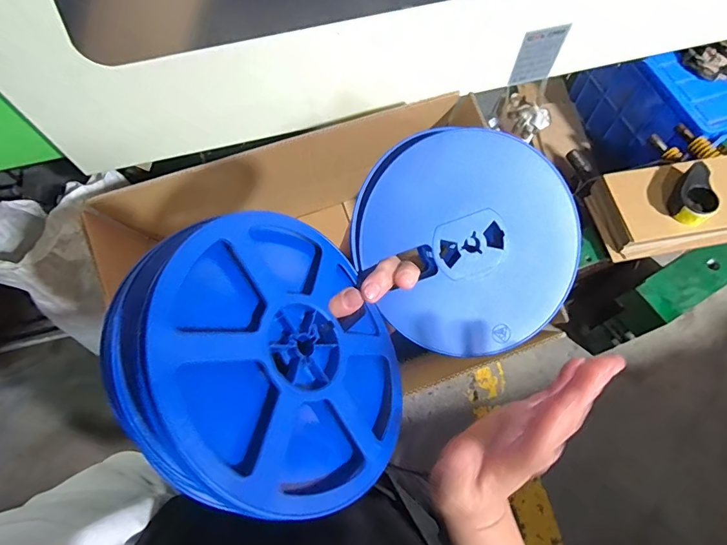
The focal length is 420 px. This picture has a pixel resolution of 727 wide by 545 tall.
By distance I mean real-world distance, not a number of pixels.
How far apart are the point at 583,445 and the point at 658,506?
0.881 ft

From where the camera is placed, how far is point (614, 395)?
4.877ft

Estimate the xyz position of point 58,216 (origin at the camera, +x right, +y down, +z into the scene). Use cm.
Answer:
(-57.0, -10.4, 78.3)

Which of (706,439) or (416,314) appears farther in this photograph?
(706,439)

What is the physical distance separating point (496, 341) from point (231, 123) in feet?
2.13

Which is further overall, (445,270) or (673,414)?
(673,414)

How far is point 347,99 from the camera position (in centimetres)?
76.9

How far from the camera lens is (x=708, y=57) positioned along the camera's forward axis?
1.38 metres

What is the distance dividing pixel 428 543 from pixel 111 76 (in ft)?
2.52

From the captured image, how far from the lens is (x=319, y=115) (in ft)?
2.58

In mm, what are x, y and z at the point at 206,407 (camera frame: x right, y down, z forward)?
(-80, 68, 213)

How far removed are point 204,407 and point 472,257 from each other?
0.22 meters

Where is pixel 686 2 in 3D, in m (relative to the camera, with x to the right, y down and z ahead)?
(0.622, -0.520, 0.807)

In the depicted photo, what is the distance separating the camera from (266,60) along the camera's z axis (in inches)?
26.75

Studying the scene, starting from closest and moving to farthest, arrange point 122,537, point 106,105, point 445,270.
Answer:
point 122,537 < point 445,270 < point 106,105

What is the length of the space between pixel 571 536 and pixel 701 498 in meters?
0.42

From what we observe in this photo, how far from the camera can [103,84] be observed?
63.9 centimetres

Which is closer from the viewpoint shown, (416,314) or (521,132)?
(416,314)

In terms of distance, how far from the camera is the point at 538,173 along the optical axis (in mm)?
321

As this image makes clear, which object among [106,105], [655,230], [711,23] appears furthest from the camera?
[655,230]

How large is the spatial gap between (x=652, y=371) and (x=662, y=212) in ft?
2.13

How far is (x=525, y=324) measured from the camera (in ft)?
1.09

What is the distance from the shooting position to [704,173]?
3.472 feet
